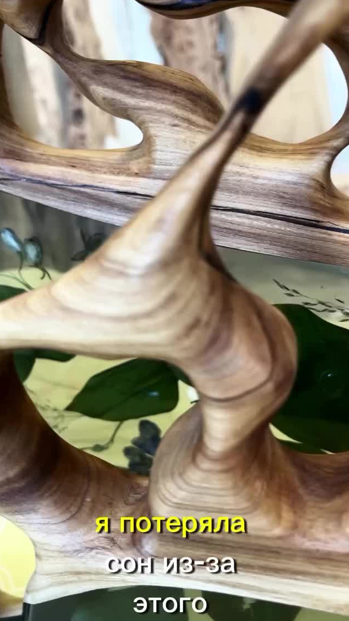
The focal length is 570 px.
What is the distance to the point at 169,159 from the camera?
0.33 m

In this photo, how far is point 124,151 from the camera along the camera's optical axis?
13.6 inches

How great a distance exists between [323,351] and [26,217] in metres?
0.24

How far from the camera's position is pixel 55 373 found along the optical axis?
1.56ft

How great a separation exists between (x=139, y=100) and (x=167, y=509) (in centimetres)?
21

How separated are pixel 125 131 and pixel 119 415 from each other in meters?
0.51

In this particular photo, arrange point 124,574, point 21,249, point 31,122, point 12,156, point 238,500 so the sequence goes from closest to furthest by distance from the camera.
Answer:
1. point 238,500
2. point 124,574
3. point 12,156
4. point 21,249
5. point 31,122

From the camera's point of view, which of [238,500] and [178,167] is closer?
[238,500]

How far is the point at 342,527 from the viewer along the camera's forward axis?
0.80 ft

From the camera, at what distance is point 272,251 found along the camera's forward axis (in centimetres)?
33

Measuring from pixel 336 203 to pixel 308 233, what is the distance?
0.02 metres

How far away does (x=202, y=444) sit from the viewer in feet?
0.71

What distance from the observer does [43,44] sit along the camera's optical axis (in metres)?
0.33

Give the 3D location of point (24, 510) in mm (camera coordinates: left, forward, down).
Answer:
(74, 284, 98)

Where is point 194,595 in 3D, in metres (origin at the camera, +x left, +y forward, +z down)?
(-0.01, 0.33, 0.16)

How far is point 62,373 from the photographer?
0.47 meters

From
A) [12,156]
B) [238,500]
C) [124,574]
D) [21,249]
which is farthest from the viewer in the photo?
[21,249]

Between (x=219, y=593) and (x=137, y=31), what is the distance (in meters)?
0.63

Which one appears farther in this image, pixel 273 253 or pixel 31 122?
pixel 31 122

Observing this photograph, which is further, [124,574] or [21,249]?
[21,249]

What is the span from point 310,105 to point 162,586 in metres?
0.61

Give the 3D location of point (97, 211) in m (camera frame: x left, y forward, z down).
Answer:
(0.05, 0.36, -0.06)

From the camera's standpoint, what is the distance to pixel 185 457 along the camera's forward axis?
0.23 metres
